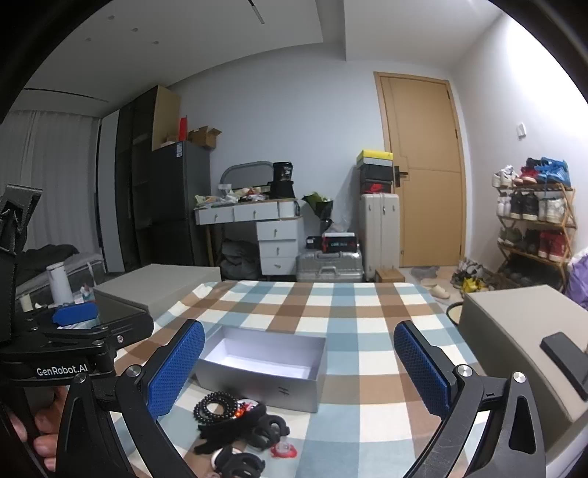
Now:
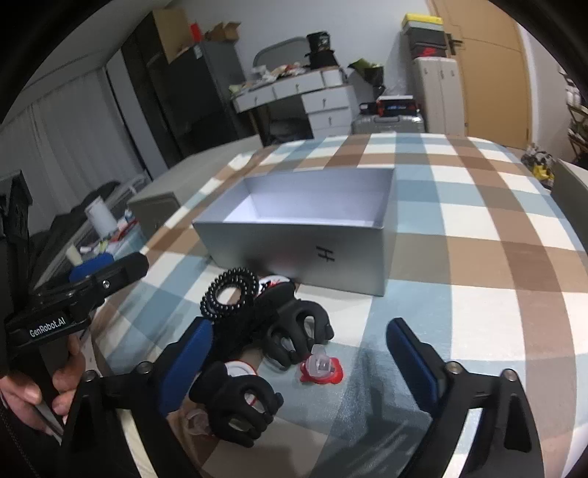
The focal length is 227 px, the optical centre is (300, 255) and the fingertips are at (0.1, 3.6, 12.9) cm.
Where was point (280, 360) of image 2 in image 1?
[258, 445]
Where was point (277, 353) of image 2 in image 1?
[258, 441]
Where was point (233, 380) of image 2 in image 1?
[236, 455]
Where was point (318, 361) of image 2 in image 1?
[283, 445]
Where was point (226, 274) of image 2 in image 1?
[213, 395]
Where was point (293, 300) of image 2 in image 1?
[265, 415]
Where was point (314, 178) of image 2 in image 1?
[273, 338]
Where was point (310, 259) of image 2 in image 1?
[272, 392]
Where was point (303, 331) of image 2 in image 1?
[272, 430]
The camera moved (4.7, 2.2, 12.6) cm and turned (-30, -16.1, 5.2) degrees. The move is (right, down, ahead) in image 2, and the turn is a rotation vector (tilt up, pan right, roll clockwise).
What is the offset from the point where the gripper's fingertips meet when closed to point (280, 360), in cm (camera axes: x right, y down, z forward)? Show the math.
Same point in image 1: (258, 445)
Lens distortion: too large to triangulate
Depth by eye: about 13.3 cm
Right of the camera: about -1.3 cm
Down from the camera: about 6.6 cm
From the fingertips = (right, down, depth) - fingertips = (-1.3, 6.6, 13.3) - (0.1, 3.6, 12.9) = (-1.4, 3.0, 0.4) cm
Between the fingers? no
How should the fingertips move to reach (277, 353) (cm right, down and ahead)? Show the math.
Same point in image 1: (258, 441)
Lens distortion: too large to triangulate
Depth by eye: about 13.4 cm
Right of the camera: about -1.5 cm
Down from the camera: about 6.2 cm
From the fingertips = (right, down, depth) - fingertips = (-1.5, 6.2, 13.4) - (0.1, 3.6, 12.9) = (-1.6, 2.6, 0.5) cm
Between the fingers? no
